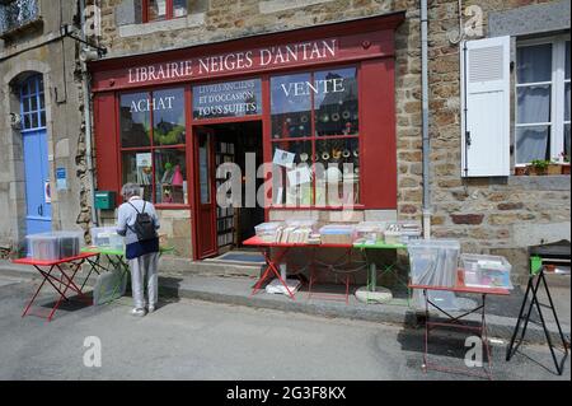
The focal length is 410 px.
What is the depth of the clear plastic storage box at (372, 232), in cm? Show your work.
Edge pixels: (356, 230), (385, 230)
Actual size ~ 33.2 cm
Size in the image = 385 - 356 = 29 px
Distance from the camera = focal length * actual size / size in the image = 410 * 33.2 / 29 = 469.4 cm
